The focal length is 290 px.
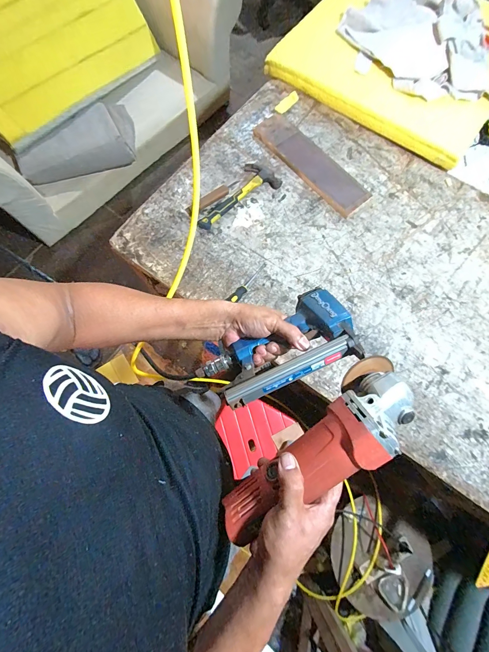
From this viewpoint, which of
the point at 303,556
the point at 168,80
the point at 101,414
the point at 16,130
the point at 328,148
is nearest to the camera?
the point at 101,414

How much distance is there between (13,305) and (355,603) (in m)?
1.31

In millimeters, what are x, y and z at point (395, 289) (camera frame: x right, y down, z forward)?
(420, -103, 797)

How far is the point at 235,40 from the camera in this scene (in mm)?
1973

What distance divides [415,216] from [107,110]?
5.336 ft

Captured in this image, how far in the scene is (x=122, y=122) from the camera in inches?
59.19

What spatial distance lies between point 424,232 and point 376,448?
0.79m

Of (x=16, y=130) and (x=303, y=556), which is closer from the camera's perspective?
(x=303, y=556)

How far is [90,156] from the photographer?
1415 millimetres

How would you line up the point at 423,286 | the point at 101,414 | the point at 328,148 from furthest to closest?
the point at 328,148
the point at 423,286
the point at 101,414

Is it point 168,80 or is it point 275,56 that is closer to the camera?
point 275,56

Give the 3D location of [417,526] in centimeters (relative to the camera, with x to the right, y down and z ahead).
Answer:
(63.5, 73.8, 105.2)

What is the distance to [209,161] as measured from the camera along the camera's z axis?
0.88 m

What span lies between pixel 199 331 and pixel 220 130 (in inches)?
32.14

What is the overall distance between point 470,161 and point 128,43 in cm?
181.0

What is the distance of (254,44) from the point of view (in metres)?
2.05

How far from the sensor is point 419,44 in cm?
89.5

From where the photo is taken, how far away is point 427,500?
1.08m

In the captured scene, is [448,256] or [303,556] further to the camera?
[448,256]

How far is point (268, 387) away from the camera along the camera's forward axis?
0.36 m

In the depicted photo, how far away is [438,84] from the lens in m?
0.90

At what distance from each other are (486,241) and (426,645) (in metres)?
1.34

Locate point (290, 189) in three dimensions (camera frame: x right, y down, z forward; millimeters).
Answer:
(141, -415, 872)
